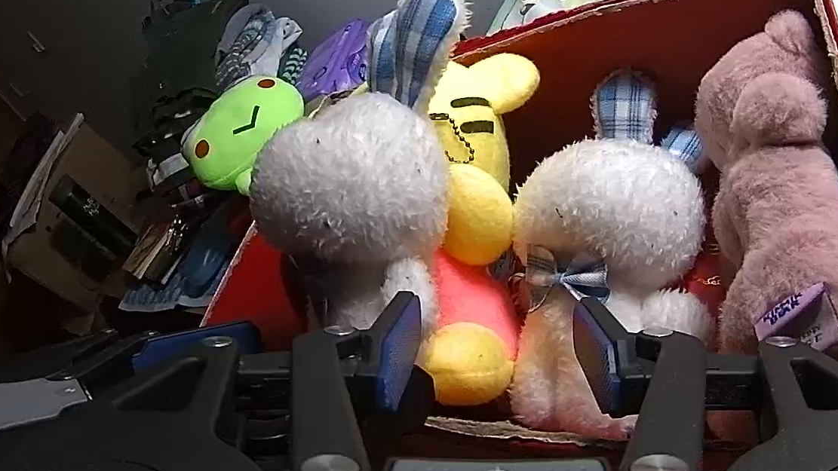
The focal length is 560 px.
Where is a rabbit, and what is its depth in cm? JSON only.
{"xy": [617, 204], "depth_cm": 19.6}
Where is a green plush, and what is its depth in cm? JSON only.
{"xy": [223, 143], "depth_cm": 49.9}
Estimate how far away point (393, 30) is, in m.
0.22
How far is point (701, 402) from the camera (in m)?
0.07
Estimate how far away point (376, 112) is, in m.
0.19
